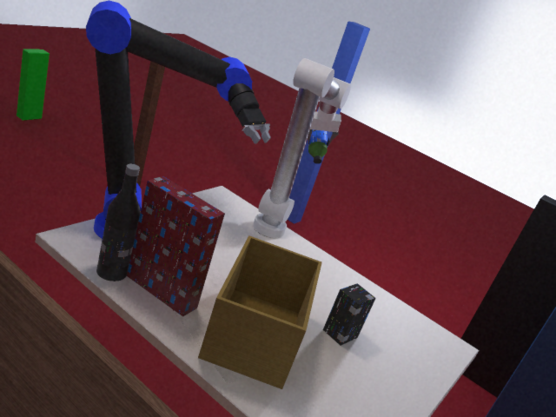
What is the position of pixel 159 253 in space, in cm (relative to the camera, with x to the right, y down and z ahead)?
(-28.4, 10.7, 136.2)

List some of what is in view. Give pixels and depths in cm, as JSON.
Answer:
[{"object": "bottle", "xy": [318, 145], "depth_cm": 198.1}, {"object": "box", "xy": [348, 314], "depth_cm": 142.2}]

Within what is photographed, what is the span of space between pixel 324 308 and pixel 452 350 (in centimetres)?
37.5

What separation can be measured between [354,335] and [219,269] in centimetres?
41.2

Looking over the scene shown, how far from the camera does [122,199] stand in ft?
4.353

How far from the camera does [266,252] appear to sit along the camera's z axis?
4.800 ft

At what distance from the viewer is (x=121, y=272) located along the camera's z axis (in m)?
1.410

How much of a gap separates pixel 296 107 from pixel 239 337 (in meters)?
0.713

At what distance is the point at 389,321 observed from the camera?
1618 millimetres

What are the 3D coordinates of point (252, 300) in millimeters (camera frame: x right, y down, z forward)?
(-68, 243, 1509)

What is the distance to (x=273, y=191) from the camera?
5.873ft

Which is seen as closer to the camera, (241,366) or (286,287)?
(241,366)

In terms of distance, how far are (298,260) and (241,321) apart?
30.2 centimetres

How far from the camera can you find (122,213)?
132.8cm

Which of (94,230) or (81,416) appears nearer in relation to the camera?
(81,416)

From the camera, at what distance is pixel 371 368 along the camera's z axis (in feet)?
4.631

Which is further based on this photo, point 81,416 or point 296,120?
point 296,120

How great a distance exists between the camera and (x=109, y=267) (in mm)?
1391
